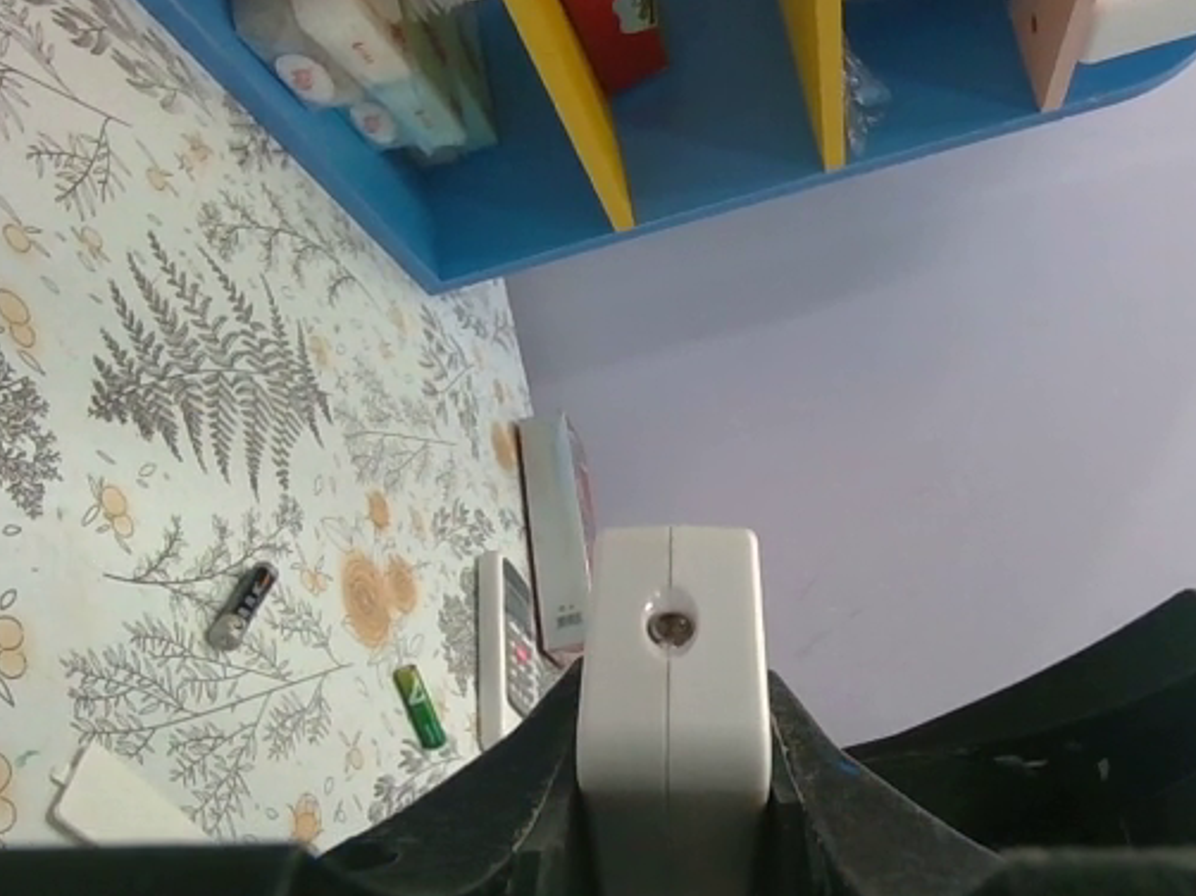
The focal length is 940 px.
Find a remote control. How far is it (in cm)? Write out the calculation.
Pixel: (673, 708)
Edge pixels: (592, 831), (758, 831)
Span in the image = 758 − 592 = 166 px
True span ≈ 1.7 cm
Distance from the camera = focal length × true span ÷ span in the image = 940 × 1.7 ÷ 166 = 9.6 cm
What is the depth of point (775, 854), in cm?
9.9
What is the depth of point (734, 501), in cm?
82.8
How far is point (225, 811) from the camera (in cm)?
30.2
